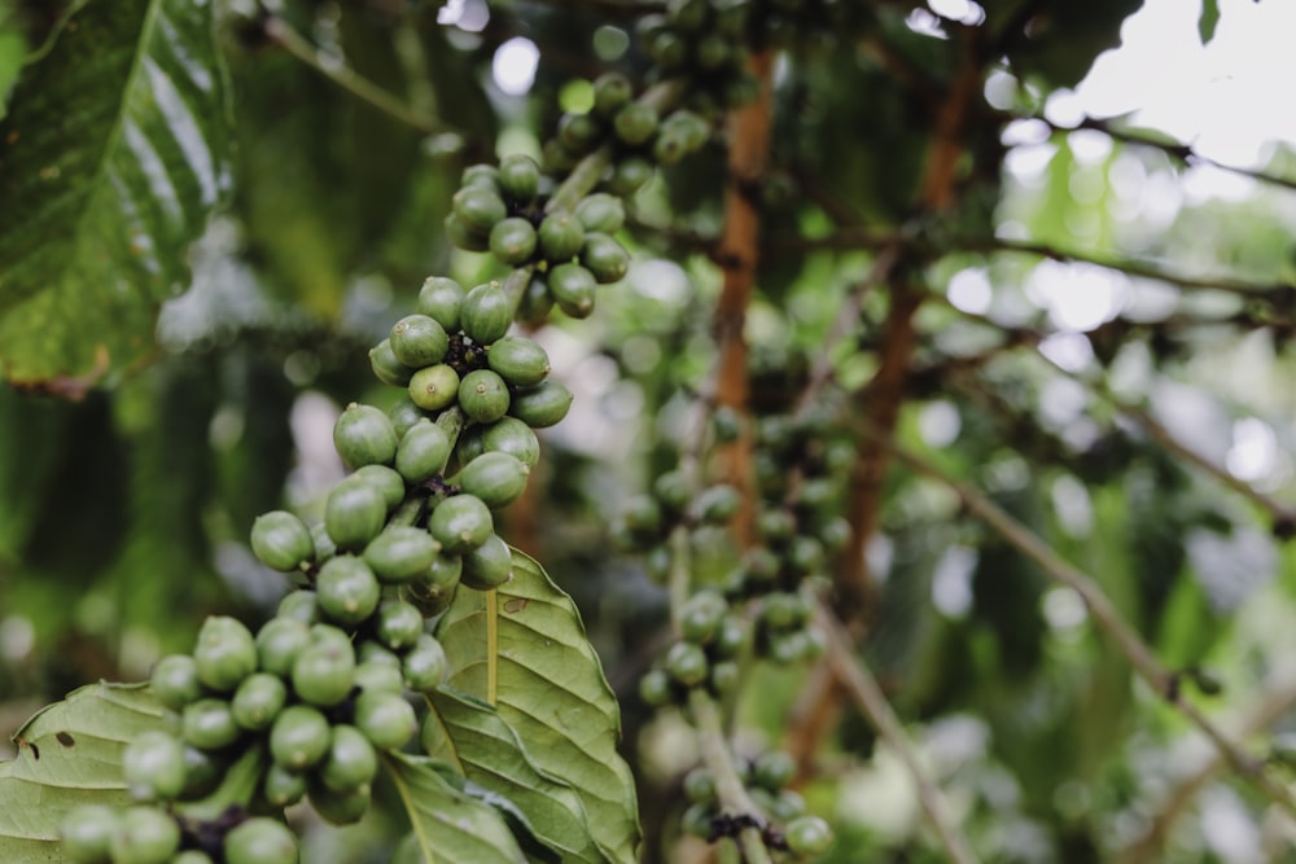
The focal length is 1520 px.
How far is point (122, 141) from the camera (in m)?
0.398
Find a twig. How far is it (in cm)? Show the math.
Location: (349, 79)
Edge pixels: (263, 25), (460, 134)
Size in pixels = √((460 − 263)² + (134 − 25)²) = 225 px
Real size ≈ 6.9 cm
Distance from the camera = focal length × real size ÷ size in pixels = 1520 × 6.9 ÷ 225 = 46.6 cm
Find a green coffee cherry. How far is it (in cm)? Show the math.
Location: (224, 653)
Edge pixels: (222, 692), (227, 615)
Size in pixels = √((227 − 222)² + (692 − 615)²) = 77 px
Real size ≈ 1.4 cm
Distance from the camera = focal length × real size ÷ size in pixels = 1520 × 1.4 ÷ 77 = 27.6 cm
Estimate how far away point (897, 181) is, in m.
0.634
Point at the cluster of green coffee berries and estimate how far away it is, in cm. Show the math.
Location: (626, 135)
Edge pixels: (546, 144), (710, 134)
Size in pixels = √((710 − 546)² + (144 − 134)²) = 164 px
Real size ≈ 4.2 cm
Distance from the camera = focal length × real size ÷ size in pixels = 1520 × 4.2 ÷ 164 = 38.9 cm
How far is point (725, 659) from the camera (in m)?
0.385
